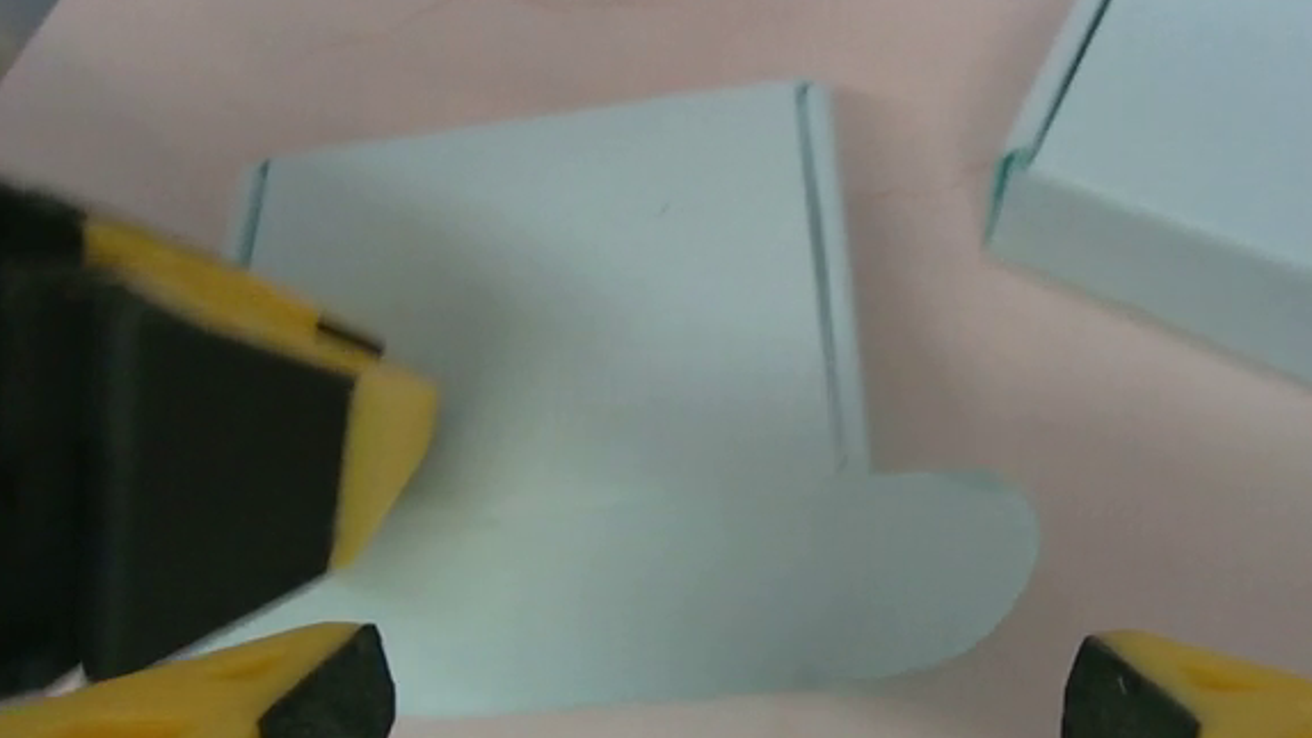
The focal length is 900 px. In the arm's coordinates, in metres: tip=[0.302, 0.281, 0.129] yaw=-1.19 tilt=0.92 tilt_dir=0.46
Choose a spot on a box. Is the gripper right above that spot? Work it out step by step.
Box: pixel (1269, 147)
Where the gripper would land: (780, 730)
Offset right in the image ≈ 0.112 m
Offset up in the image ≈ 0.116 m
Image right, in the arm's axes = (cos(yaw), sin(yaw)) = (cos(-1.19), sin(-1.19)) = (0.372, -0.928)
Image up, in the arm's axes = (-sin(yaw), cos(yaw)) = (0.928, 0.372)
Move = offset right × image right + offset up × image up = 0.112 × (0.372, -0.928) + 0.116 × (0.928, 0.372) = (0.149, -0.061) m
Goal = tip + move = (0.302, 0.281) + (0.149, -0.061) = (0.451, 0.220) m
Distance to move = √(0.149² + (-0.061)²) = 0.161 m
Lined up (within 0.02 m)? 0.161 ≥ 0.02, so no
